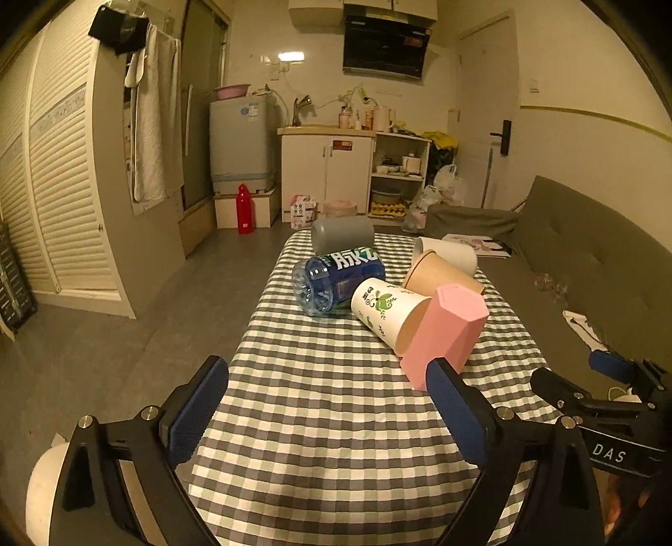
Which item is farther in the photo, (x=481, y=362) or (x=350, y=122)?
(x=350, y=122)

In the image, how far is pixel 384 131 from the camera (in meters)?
1.833

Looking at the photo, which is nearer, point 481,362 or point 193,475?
point 193,475

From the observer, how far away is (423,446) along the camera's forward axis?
0.177 meters

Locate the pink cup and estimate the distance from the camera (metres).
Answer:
(444, 331), 0.196 metres

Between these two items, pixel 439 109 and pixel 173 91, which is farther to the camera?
pixel 439 109

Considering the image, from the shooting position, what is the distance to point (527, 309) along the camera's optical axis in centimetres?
68.4

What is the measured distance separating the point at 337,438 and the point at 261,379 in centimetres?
9.5

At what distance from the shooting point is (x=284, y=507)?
133mm

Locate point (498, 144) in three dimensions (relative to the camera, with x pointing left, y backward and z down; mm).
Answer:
(-1196, -1296, -994)

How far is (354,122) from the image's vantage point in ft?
5.856

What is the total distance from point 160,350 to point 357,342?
93.7 cm

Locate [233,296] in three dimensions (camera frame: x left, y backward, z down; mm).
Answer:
(457, -1218, 43)

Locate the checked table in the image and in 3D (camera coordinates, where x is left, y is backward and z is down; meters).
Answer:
(336, 403), at (-0.009, -0.218, 0.105)

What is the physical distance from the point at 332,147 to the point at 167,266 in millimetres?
1454

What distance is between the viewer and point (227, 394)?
217mm

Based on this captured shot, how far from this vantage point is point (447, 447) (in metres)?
0.173

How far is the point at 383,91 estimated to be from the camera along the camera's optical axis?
5.999 ft

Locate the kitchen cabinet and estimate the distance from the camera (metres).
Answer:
(328, 177), 1.926 metres

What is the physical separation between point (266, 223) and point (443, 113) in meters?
1.992
